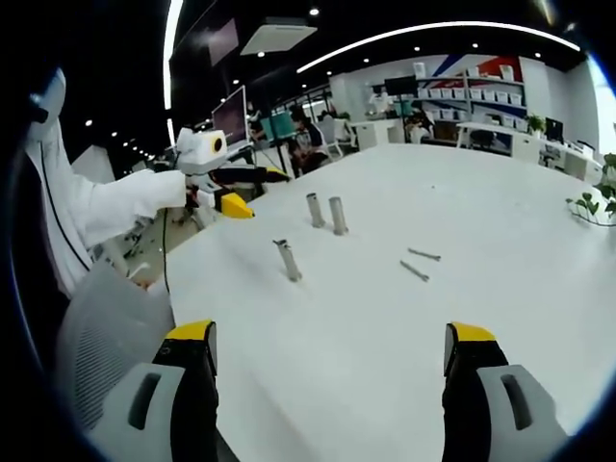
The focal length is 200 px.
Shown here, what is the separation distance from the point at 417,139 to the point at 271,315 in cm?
427.3

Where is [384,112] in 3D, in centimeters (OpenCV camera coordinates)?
(137.6, -267.5, 371.3)

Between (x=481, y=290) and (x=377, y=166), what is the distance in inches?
22.86

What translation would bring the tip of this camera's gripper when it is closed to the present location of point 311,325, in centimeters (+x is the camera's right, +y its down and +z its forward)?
(-1.5, 4.0, 8.7)

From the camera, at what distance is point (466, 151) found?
0.70 metres

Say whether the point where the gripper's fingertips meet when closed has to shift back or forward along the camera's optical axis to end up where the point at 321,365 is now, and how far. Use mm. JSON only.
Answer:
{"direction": "forward", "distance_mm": 43}

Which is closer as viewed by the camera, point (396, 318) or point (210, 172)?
point (396, 318)

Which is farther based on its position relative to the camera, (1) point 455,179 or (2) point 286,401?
(1) point 455,179

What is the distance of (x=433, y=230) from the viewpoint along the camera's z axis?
303 mm

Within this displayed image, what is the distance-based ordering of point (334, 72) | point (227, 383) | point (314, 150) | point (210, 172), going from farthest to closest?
1. point (334, 72)
2. point (314, 150)
3. point (210, 172)
4. point (227, 383)

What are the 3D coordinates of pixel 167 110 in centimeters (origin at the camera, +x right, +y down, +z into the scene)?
(-340.3, -276.7, 289.5)

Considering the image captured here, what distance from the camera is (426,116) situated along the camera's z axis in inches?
136.69

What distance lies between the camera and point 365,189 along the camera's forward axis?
51.2cm

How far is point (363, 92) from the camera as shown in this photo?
465.8cm

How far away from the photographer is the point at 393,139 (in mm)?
3393

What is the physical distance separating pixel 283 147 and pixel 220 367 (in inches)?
83.74

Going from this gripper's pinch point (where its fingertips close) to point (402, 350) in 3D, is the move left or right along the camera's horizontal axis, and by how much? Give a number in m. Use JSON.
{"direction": "right", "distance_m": 0.074}

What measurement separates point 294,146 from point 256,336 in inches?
99.28

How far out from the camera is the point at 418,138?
11.265ft

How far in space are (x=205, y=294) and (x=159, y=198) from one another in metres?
0.18

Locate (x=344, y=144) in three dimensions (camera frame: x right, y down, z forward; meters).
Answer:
(0.387, -1.531, 3.220)

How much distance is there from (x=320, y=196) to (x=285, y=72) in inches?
65.43

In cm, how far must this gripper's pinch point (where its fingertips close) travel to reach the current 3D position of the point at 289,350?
9.5

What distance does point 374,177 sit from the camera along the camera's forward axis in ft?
1.89

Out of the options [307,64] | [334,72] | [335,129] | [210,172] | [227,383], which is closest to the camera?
[227,383]

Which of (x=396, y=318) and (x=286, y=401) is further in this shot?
(x=396, y=318)

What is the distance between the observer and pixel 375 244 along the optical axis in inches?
12.20
